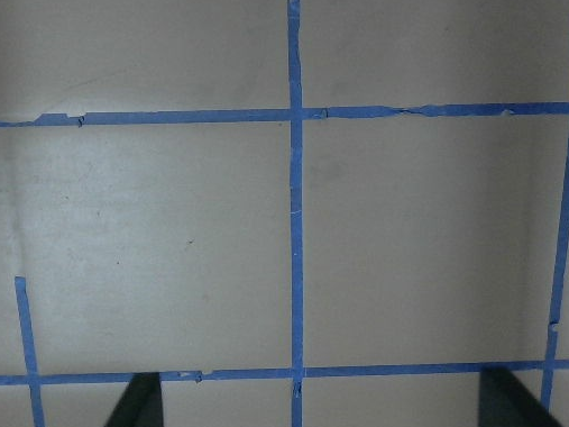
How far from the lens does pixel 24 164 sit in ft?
1.437

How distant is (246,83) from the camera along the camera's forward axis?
0.427 metres

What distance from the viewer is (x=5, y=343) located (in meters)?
0.479

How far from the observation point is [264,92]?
1.410ft

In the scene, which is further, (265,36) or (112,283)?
(112,283)

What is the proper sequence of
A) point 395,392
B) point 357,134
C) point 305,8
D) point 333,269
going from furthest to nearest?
point 395,392
point 333,269
point 357,134
point 305,8

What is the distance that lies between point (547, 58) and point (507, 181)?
106 mm

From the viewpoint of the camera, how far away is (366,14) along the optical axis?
416 millimetres

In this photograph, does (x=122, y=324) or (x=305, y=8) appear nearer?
(x=305, y=8)

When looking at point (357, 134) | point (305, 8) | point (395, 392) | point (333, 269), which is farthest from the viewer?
point (395, 392)

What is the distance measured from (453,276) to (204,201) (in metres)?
0.234

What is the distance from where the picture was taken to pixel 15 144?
434 mm

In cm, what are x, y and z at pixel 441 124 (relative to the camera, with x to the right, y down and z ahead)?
(13.3, -7.6, 44.1)

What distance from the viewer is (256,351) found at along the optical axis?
19.28 inches

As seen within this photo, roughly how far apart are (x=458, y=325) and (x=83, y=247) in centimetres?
34.7

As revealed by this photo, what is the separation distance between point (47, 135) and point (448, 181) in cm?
34.3

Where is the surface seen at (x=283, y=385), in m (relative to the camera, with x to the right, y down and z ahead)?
(-0.001, 0.162, 0.500)

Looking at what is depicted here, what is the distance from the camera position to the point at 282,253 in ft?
1.530

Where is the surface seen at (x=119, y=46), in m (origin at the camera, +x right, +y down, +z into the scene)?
(-0.134, -0.135, 0.416)

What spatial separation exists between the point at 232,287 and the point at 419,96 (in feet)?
0.761

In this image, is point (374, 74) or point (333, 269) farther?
point (333, 269)

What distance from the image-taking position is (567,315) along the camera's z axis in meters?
0.490

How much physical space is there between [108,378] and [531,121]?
443mm
